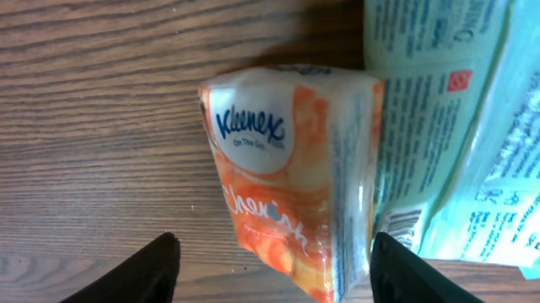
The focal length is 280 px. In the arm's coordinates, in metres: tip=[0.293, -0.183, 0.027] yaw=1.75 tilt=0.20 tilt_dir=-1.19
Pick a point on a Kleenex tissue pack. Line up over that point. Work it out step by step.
Kleenex tissue pack: pixel (287, 168)
Where the gripper would land: (271, 236)
Offset right in the image ≈ 0.005 m
Offset up in the image ≈ 0.032 m
Image right, in the arm's axes = (cos(yaw), sin(yaw)) = (cos(1.75), sin(1.75)) = (-0.178, 0.984)
Image up, in the arm's axes = (-sin(yaw), cos(yaw)) = (-0.984, -0.178)
Move = offset right * image right + offset up * image up = 0.005 * (-0.178, 0.984) + 0.032 * (-0.984, -0.178) = (-0.032, -0.001) m
Target = tip + move = (0.293, -0.183) + (-0.032, -0.001) = (0.261, -0.184) m
Length of the move = sqrt((-0.032)^2 + (-0.001)^2) = 0.032 m
Already lined up (within 0.02 m)? 0.032 >= 0.02, so no
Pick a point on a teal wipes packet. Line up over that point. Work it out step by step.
Teal wipes packet: pixel (456, 126)
Where the gripper would land: (271, 236)
Offset right in the image ≈ 0.049 m
Offset up in the image ≈ 0.047 m
Image right, in the arm's axes = (cos(yaw), sin(yaw)) = (cos(1.75), sin(1.75)) = (-0.178, 0.984)
Image up, in the arm's axes = (-sin(yaw), cos(yaw)) = (-0.984, -0.178)
Move = offset right * image right + offset up * image up = 0.049 * (-0.178, 0.984) + 0.047 * (-0.984, -0.178) = (-0.055, 0.040) m
Target = tip + move = (0.293, -0.183) + (-0.055, 0.040) = (0.238, -0.143) m
Length of the move = sqrt((-0.055)^2 + 0.040^2) = 0.068 m
Already lined up (within 0.02 m)? 0.068 >= 0.02, so no
